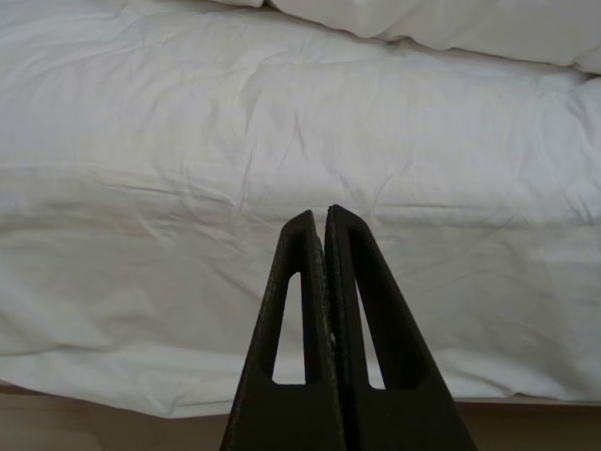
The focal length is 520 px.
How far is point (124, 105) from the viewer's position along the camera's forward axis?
0.44m

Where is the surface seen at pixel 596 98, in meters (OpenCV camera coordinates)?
(0.262, -0.112, 0.477)

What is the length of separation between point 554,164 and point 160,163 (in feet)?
1.03

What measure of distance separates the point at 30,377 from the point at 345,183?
0.37 meters

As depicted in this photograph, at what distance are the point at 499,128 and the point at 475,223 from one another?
88 mm

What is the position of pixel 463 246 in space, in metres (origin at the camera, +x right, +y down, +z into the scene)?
(0.131, 0.017, 0.428)

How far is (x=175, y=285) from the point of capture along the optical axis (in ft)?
1.51

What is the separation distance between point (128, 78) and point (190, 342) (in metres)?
0.26

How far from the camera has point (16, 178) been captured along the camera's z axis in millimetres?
416

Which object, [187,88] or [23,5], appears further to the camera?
[23,5]

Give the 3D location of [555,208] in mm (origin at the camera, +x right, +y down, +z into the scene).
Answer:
(198, -13, 414)

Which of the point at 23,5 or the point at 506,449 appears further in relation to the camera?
the point at 506,449

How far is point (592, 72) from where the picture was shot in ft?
1.65

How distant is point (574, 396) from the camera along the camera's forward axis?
51.2 cm

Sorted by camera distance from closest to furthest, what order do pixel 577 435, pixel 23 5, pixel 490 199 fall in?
pixel 490 199, pixel 23 5, pixel 577 435

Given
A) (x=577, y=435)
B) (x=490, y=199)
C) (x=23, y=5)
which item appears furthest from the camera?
(x=577, y=435)

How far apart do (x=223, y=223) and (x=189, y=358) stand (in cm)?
16.8

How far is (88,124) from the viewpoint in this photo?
0.43m

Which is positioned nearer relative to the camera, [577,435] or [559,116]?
[559,116]

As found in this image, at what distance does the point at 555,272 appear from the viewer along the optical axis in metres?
0.44

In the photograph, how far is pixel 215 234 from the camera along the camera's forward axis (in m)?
0.43

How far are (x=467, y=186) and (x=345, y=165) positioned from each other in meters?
0.10

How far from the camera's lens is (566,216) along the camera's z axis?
416 millimetres
